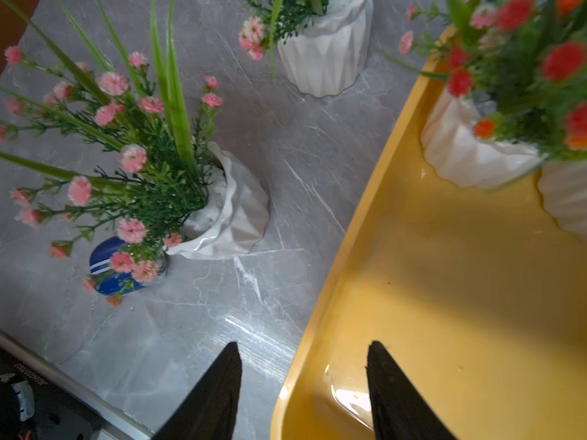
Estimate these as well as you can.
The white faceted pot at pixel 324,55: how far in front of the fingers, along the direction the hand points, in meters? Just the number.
0.194
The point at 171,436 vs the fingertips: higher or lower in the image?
lower
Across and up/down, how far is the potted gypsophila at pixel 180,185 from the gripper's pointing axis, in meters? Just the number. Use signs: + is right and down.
[-0.078, -0.034]
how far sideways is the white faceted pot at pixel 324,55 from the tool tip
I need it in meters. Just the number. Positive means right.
+0.017
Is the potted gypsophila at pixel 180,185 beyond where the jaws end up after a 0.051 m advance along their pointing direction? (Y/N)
Y
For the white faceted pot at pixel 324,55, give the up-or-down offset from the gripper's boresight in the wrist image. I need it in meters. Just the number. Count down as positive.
-0.108
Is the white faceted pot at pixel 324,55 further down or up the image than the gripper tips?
up
